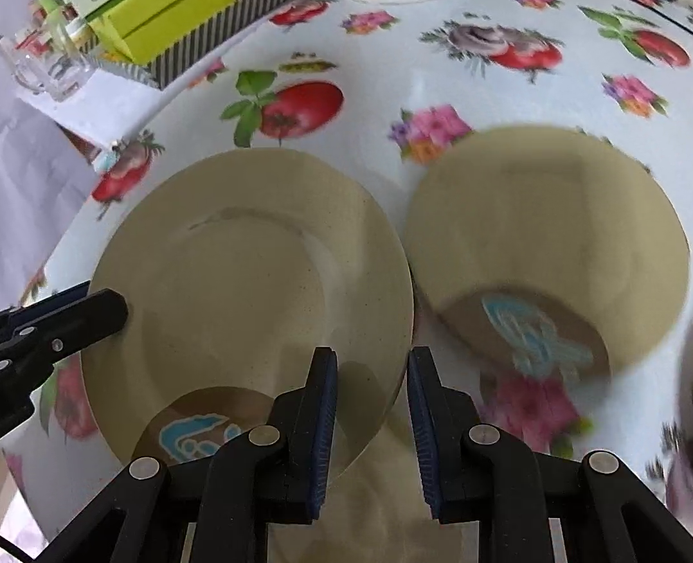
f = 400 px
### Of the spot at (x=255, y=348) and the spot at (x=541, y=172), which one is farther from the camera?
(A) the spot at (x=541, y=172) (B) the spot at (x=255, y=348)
(A) the spot at (x=541, y=172)

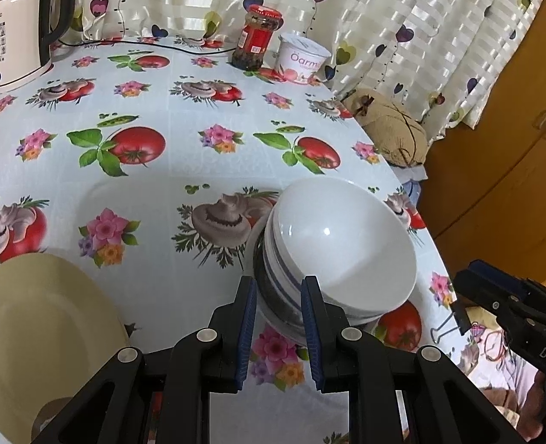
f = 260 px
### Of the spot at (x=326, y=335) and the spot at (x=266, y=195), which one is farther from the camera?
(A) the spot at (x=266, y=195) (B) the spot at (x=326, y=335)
(A) the spot at (x=266, y=195)

